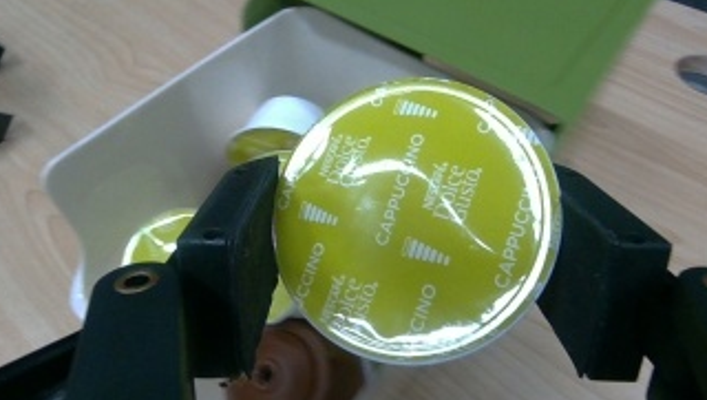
[request] Which is closest to the camera between the green lid located at (480, 1) and the coffee capsule located at (418, 215)?
1) the green lid
2) the coffee capsule
[reply] 2)
[request] Looking at this photo, would you say the white box located at (149, 144) is nearer to the camera than the point at (12, 43)?
1) Yes
2) No
[reply] 1)
[request] The point at (219, 365): less than 20 cm from camera?
1) Yes
2) No
[reply] 1)
[request] Report the point-to-point distance between the white box located at (149, 144) and the green lid located at (480, 1).
1) 15.3 cm
2) 27.9 cm
[reply] 1)
[request] distance camera the point at (610, 301)
1) 1.1 cm
2) 2.1 cm
3) 3.9 cm
4) 7.2 cm
[reply] 4)
